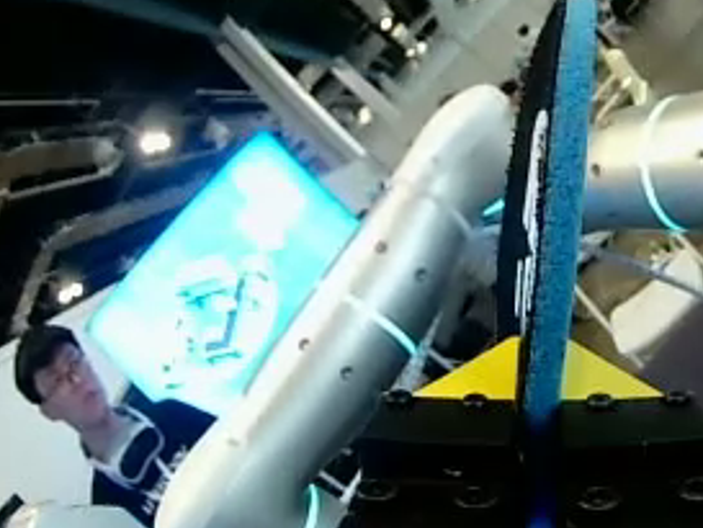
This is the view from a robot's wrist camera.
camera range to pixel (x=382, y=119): 731 centimeters
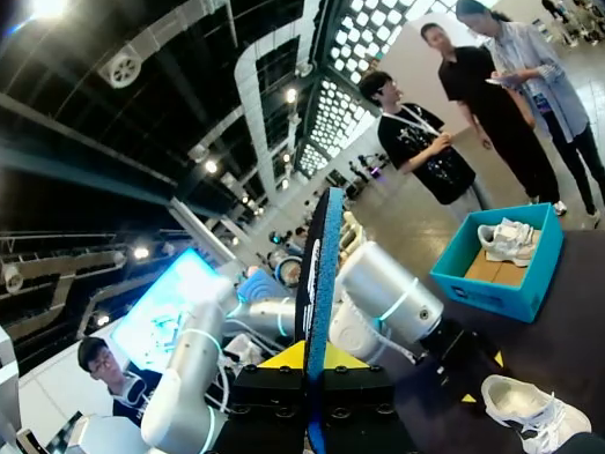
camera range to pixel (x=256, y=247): 707 centimeters
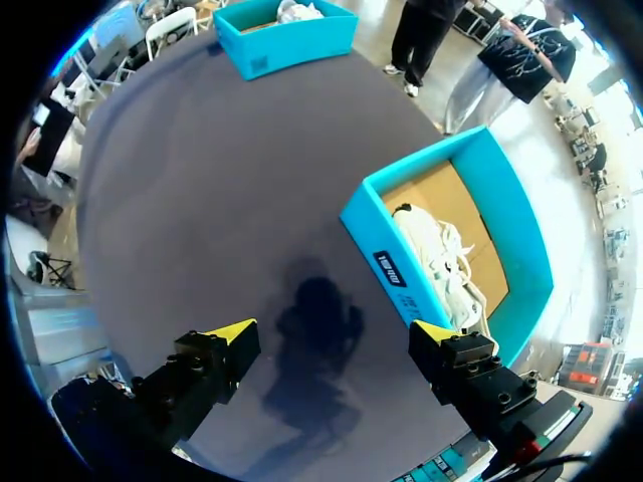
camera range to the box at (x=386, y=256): 26 centimeters
